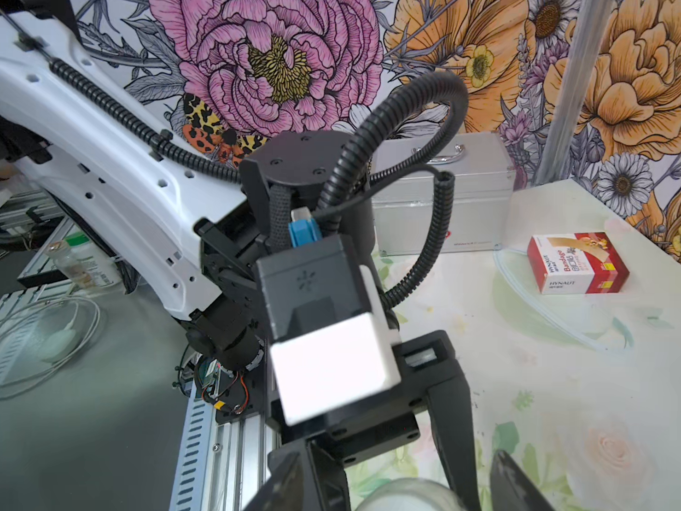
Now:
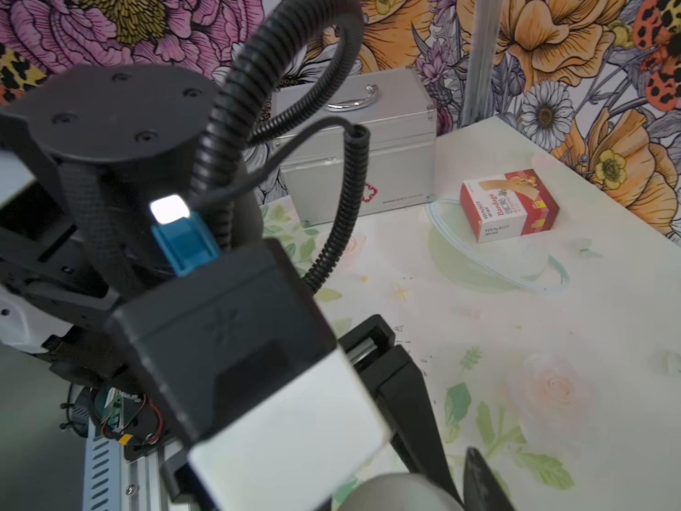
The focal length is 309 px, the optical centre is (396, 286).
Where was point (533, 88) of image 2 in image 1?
[612, 158]
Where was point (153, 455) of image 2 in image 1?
[236, 423]
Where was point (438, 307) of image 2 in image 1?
[495, 347]
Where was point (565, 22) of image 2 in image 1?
[650, 104]
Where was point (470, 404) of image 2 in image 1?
[518, 444]
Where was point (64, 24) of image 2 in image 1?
[240, 87]
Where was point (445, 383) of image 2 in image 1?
[494, 418]
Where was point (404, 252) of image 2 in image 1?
[468, 291]
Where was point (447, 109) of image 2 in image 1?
[524, 168]
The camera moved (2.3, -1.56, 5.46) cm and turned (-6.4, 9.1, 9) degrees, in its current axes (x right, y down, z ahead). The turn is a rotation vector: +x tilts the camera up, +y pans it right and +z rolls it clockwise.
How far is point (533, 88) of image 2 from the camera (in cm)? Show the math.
In image 1: (612, 158)
Lens distortion: small, but non-square pixels can throw off triangulation
Depth ≈ 62.3 cm
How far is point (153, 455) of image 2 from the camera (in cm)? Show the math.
In image 1: (236, 423)
Lens distortion: small, but non-square pixels can throw off triangulation
Depth ≈ 37.5 cm
